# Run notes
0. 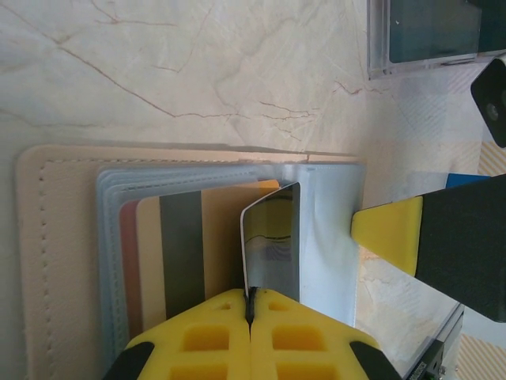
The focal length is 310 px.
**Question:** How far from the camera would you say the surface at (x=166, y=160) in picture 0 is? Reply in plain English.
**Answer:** Looking through the camera, the surface at (x=166, y=160) in picture 0 is about 3.4 inches away.

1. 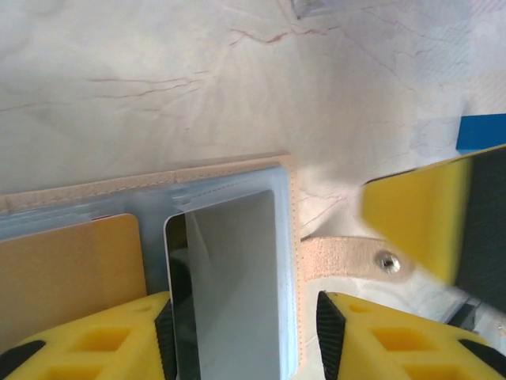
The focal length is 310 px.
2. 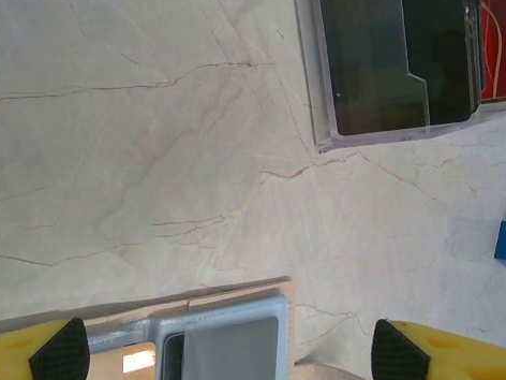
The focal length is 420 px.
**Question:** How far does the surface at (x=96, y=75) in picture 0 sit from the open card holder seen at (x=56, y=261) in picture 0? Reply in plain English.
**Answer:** A string stretched from the open card holder seen at (x=56, y=261) in picture 0 to the surface at (x=96, y=75) in picture 0 would measure 1.7 inches.

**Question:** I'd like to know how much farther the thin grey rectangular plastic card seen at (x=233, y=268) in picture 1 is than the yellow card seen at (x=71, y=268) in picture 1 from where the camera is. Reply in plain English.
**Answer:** Taking the yellow card seen at (x=71, y=268) in picture 1 as the reference, the thin grey rectangular plastic card seen at (x=233, y=268) in picture 1 is farther away by 1.5 inches.

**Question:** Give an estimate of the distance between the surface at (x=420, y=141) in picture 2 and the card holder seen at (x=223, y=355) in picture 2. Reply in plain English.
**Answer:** The card holder seen at (x=223, y=355) in picture 2 lies at a distance from the surface at (x=420, y=141) in picture 2 of about 7.0 inches.

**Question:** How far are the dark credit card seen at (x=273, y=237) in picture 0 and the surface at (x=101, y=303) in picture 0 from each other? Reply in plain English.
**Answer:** The direct distance between the dark credit card seen at (x=273, y=237) in picture 0 and the surface at (x=101, y=303) in picture 0 works out to 2.4 inches.

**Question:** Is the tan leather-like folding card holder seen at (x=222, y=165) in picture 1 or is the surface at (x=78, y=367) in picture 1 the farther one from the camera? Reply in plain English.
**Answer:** Of the tan leather-like folding card holder seen at (x=222, y=165) in picture 1 and the surface at (x=78, y=367) in picture 1, the camera is farther from the tan leather-like folding card holder seen at (x=222, y=165) in picture 1.

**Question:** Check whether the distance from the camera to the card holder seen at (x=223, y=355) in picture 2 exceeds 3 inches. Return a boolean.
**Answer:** True

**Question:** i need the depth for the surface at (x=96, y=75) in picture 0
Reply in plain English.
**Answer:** In camera coordinates, the surface at (x=96, y=75) in picture 0 has a depth of 2.7 inches.

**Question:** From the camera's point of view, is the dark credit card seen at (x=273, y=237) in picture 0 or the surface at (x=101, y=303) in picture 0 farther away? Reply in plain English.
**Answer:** Of the surface at (x=101, y=303) in picture 0 and the dark credit card seen at (x=273, y=237) in picture 0, the more remote from the camera is the dark credit card seen at (x=273, y=237) in picture 0.

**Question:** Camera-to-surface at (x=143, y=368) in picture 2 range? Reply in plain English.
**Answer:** The estimated depth of the surface at (x=143, y=368) in picture 2 from the camera is 5.5 inches.

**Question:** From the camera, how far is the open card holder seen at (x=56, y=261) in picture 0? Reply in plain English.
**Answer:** From the lens, the open card holder seen at (x=56, y=261) in picture 0 is about 2.7 inches away.

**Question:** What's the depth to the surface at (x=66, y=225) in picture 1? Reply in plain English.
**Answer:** The distance between the camera and the surface at (x=66, y=225) in picture 1 comes out to 3.0 inches.

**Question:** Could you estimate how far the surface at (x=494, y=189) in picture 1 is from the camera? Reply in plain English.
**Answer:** The camera sees the surface at (x=494, y=189) in picture 1 at a depth of 3.0 inches.

